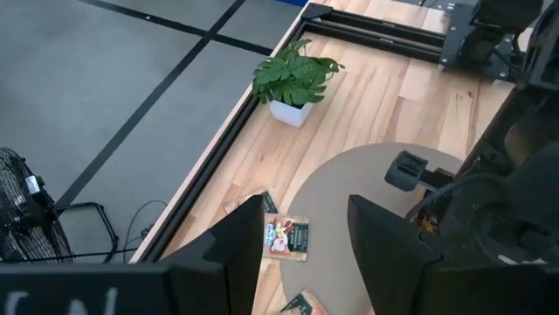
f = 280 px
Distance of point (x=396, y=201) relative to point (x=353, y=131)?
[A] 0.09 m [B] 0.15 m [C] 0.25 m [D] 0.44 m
B

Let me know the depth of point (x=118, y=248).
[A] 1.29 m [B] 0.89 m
A

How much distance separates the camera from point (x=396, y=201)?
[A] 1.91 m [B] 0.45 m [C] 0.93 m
B

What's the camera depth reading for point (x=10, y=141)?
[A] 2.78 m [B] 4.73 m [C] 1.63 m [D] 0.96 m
C

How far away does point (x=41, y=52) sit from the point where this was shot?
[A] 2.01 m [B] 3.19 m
A

